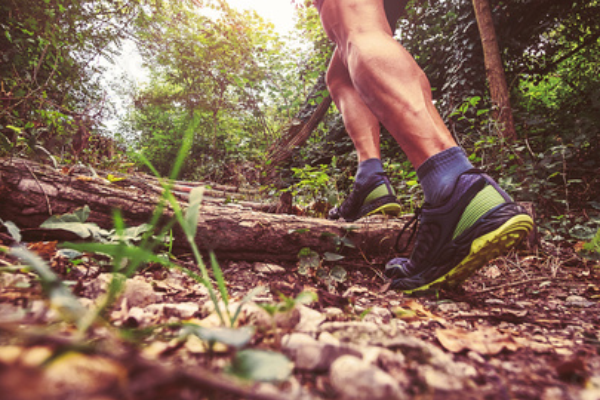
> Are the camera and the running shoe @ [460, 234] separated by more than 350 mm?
yes
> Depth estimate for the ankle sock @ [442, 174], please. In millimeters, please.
Close to 683 mm.
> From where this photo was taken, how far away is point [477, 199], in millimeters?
The camera is 655 mm from point [477, 199].
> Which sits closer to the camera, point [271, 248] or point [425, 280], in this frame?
Point [425, 280] is the nearer one.
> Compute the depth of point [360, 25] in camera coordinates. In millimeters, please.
794 mm from the camera.
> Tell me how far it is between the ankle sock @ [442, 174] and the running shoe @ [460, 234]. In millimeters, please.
Somewhere around 112 mm.
